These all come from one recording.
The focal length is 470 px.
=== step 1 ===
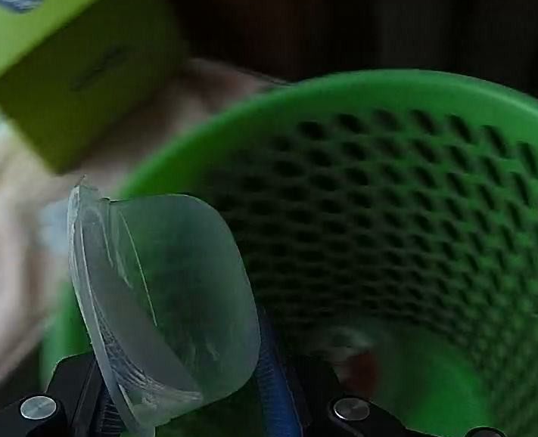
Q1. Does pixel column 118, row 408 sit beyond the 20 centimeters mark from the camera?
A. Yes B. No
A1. B

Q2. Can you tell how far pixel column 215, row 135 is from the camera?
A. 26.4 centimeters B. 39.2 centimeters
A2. A

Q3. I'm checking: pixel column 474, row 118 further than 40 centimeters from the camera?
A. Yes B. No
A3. B

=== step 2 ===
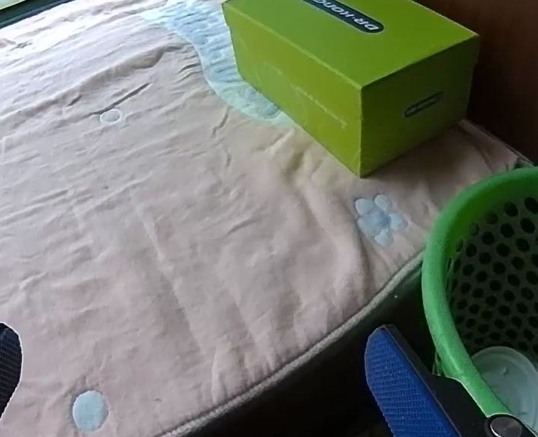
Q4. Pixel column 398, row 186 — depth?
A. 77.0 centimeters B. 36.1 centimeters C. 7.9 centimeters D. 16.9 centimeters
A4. B

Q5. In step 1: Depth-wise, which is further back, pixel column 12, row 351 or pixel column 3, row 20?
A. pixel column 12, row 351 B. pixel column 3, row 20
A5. B

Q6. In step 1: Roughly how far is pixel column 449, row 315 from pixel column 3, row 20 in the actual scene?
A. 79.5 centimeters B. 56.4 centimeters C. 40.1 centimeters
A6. C

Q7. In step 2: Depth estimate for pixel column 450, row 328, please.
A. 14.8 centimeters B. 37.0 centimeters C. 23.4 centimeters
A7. C

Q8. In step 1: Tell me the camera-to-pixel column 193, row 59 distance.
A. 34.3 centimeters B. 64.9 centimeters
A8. A

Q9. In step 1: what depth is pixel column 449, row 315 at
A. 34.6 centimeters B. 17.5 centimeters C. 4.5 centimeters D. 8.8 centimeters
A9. A

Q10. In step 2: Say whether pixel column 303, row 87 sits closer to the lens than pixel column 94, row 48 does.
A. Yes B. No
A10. A

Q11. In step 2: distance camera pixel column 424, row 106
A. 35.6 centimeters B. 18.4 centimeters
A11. A

